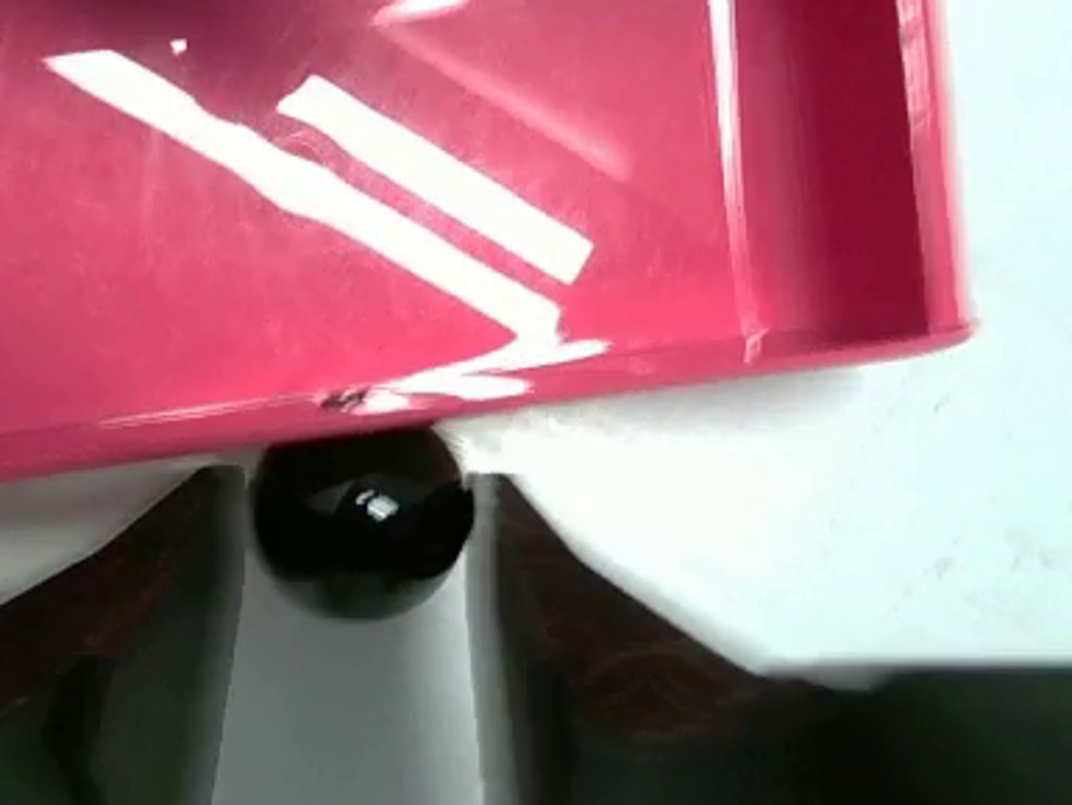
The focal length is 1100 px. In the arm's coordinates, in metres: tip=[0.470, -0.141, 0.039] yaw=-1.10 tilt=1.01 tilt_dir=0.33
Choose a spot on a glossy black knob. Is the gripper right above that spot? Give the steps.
Glossy black knob: pixel (360, 516)
Where the gripper would land: (351, 495)
Gap right in the image ~ -0.001 m
Gap up in the image ~ -0.002 m
Image right, in the arm's axes = (cos(yaw), sin(yaw)) = (cos(-1.10), sin(-1.10)) = (0.454, -0.891)
Image up, in the arm's axes = (-sin(yaw), cos(yaw)) = (0.891, 0.454)
Move = gap right * image right + gap up * image up = -0.001 * (0.454, -0.891) + (-0.002) * (0.891, 0.454) = (-0.002, 0.000) m
New position = tip + move = (0.470, -0.141) + (-0.002, 0.000) = (0.468, -0.141) m
Distance to move = sqrt((-0.002)**2 + 0.000**2) = 0.002 m
Lined up (within 0.02 m)? 0.002 < 0.02, so yes
